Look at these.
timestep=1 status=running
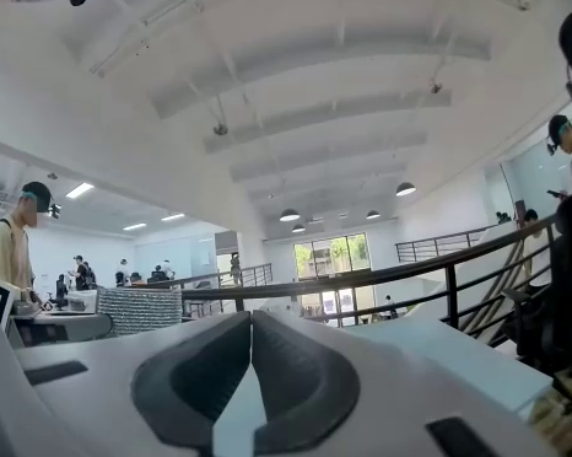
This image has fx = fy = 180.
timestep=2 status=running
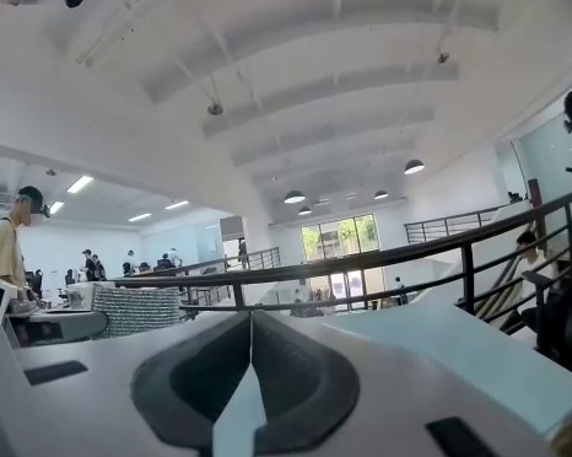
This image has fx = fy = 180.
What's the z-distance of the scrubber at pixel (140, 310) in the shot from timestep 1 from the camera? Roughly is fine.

0.2 metres

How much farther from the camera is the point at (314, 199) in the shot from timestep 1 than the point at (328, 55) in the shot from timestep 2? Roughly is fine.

4.4 metres

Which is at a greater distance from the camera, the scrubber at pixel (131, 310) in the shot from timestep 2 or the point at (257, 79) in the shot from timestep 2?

the point at (257, 79) in the shot from timestep 2

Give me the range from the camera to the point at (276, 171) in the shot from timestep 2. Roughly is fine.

5.8 metres

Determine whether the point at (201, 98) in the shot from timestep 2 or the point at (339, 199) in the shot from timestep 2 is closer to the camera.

the point at (201, 98) in the shot from timestep 2

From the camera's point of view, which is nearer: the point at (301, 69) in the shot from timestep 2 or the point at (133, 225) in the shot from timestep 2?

the point at (301, 69) in the shot from timestep 2

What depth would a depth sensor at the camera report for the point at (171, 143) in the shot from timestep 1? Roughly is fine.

2.6 metres

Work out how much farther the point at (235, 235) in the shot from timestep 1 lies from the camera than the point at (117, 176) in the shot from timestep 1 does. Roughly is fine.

4.3 metres

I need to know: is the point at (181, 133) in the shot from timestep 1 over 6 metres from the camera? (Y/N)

N

